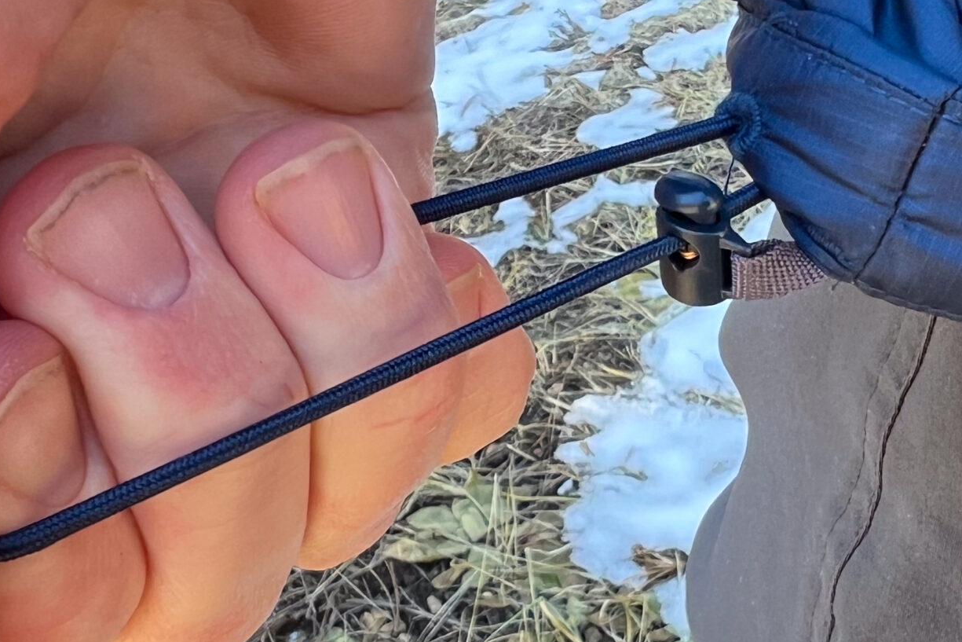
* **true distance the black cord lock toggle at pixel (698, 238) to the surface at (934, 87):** 3.8 centimetres
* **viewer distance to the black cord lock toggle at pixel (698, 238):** 17.4 centimetres
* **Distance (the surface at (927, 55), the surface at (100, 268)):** 9.3 centimetres
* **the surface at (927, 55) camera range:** 15.4 centimetres
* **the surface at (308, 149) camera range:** 17.5 centimetres
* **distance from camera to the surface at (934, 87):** 14.9 centimetres
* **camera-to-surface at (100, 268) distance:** 16.3 centimetres
